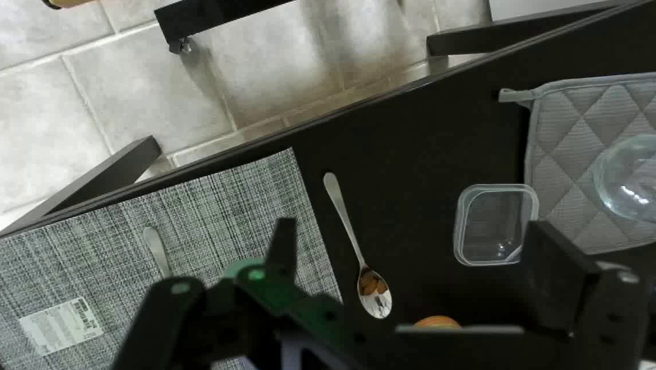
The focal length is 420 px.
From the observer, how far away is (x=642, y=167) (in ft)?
1.511

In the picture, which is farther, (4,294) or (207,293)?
(4,294)

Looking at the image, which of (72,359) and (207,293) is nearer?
(207,293)

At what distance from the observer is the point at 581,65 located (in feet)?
1.444

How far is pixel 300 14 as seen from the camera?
108.4 centimetres

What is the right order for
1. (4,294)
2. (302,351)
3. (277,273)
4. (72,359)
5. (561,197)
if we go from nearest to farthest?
1. (302,351)
2. (277,273)
3. (4,294)
4. (72,359)
5. (561,197)

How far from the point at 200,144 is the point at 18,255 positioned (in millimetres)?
772

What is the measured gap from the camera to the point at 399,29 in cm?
114.0

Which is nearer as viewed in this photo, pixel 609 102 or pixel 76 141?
pixel 609 102

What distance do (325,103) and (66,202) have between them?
74.1 cm

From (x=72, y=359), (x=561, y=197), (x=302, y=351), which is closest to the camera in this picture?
(x=302, y=351)

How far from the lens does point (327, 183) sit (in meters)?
0.423

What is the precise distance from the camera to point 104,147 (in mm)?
1103

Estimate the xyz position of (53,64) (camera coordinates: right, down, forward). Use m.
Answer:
(-0.670, -0.293, 1.032)

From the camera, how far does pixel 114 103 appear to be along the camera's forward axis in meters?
1.077

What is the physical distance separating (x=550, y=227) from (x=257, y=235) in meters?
0.315

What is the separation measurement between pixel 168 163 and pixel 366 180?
84.9 cm

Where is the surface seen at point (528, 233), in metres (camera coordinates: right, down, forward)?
(0.074, 0.018, 0.156)

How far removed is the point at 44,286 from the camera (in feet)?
1.303

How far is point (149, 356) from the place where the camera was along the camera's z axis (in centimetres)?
8.4

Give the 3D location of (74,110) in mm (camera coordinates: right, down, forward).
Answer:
(-639, -187, 1068)

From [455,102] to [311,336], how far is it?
15.07 inches

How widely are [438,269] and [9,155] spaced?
1.122 m
